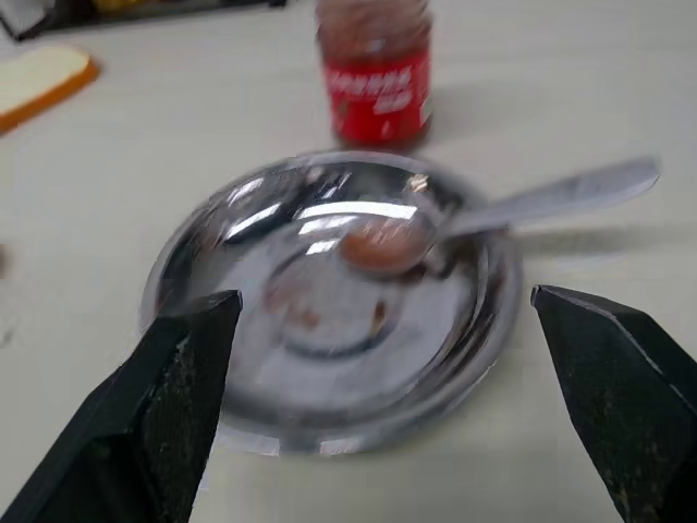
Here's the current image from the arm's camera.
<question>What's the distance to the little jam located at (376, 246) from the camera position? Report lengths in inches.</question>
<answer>7.7</answer>
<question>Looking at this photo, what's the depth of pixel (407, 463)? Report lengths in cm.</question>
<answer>13.1</answer>
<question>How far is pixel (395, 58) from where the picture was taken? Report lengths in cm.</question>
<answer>20.6</answer>
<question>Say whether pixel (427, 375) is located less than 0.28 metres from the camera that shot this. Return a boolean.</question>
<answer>True</answer>
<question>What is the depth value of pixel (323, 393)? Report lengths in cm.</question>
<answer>15.6</answer>
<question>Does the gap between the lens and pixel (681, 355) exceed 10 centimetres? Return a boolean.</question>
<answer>False</answer>
